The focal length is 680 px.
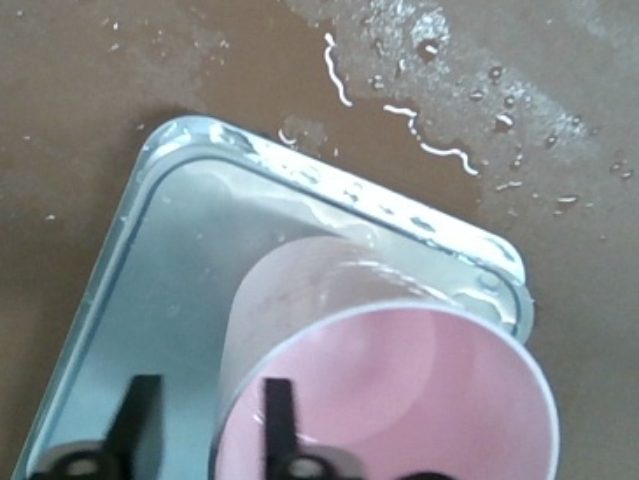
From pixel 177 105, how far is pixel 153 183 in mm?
43

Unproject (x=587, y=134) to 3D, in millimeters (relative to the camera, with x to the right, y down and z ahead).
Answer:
(100, -40, 263)

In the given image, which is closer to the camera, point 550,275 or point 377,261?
point 377,261

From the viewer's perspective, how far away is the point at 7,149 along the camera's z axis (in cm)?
22.8

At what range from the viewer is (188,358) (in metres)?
0.22

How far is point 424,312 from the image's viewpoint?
0.766 feet

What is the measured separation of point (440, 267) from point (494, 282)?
20 millimetres

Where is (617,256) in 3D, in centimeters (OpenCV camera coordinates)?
(11.7, 0.6, 28.1)

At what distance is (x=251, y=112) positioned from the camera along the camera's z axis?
23.9cm

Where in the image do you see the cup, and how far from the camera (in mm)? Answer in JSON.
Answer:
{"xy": [424, 407], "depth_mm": 229}

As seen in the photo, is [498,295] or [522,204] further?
[522,204]

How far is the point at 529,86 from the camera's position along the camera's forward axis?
253 millimetres

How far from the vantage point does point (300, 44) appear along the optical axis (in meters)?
0.23

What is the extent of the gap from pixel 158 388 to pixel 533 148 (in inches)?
6.74

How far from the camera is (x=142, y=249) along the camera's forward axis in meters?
0.21

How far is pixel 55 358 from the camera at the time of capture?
25.6 centimetres

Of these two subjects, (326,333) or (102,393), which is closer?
(102,393)

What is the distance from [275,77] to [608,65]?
0.12m
